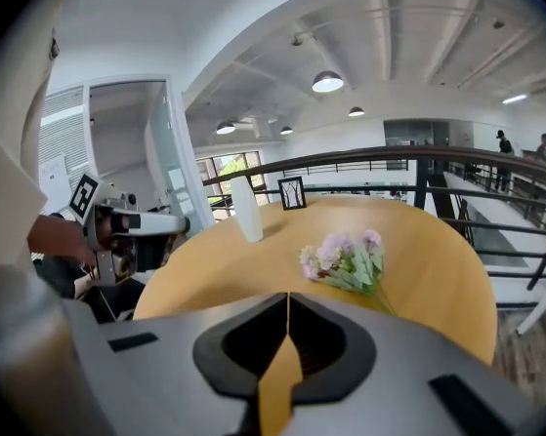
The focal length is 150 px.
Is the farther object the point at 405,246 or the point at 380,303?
the point at 405,246

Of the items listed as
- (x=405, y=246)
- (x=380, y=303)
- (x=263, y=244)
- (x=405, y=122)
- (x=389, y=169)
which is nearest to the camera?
(x=380, y=303)

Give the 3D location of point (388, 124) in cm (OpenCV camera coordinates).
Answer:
(401.3, -342.6, 382.5)

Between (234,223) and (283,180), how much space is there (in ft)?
0.97

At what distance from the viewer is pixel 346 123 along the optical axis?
15.529 feet

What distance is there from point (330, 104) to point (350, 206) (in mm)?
6217

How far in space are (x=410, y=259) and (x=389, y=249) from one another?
5.8cm

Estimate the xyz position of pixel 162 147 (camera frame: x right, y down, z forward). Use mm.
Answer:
(-1463, -921, 1622)

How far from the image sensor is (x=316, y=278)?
0.828 ft

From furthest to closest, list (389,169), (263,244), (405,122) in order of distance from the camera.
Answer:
(389,169)
(405,122)
(263,244)

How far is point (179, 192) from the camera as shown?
176.7 centimetres

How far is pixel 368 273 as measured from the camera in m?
0.19

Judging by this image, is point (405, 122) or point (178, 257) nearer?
point (178, 257)

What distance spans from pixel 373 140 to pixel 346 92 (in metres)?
2.10

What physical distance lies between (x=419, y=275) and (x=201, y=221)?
6.142 ft

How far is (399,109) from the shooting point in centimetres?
331.7

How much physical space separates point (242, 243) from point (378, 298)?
403 mm

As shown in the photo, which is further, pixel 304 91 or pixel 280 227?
pixel 304 91

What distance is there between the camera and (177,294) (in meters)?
0.31

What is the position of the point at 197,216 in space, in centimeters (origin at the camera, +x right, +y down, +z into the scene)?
(-90.2, -2.7, 168.7)

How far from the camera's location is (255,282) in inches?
11.84

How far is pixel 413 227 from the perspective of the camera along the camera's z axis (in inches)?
12.60

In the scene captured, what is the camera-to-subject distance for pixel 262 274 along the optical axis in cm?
32.1
